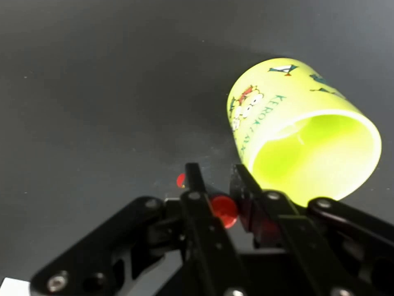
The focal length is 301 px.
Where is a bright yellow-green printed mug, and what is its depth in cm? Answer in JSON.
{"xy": [277, 96], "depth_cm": 21.4}
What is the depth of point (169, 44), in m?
0.256
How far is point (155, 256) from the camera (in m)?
0.122
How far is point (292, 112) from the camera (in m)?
0.193
